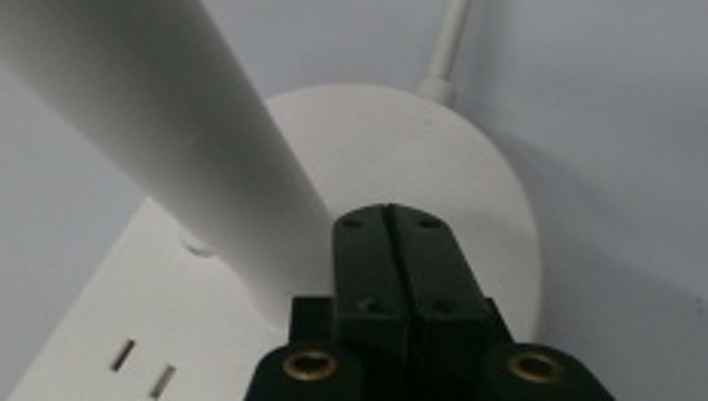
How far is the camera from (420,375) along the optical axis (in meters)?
0.074

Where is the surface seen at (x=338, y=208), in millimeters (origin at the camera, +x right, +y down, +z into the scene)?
(-4, 2, 148)

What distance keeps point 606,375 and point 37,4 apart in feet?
0.440

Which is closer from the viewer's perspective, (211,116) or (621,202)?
(211,116)

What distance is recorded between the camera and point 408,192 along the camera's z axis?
147 mm

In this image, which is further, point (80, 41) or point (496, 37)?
point (496, 37)

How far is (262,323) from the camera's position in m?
0.139

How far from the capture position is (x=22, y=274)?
0.650 ft

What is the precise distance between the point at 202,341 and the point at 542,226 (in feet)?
0.283

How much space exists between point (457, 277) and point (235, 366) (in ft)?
0.231

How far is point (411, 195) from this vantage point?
0.146m

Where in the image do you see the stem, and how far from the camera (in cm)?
[132,104], 7.3 cm

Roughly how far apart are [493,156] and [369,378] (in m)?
0.083

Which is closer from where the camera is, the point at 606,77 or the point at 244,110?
the point at 244,110

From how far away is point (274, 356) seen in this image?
2.77 inches

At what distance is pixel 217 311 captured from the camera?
0.144 metres

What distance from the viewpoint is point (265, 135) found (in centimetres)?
9.4

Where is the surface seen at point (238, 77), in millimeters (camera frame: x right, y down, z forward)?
(-15, -16, 85)
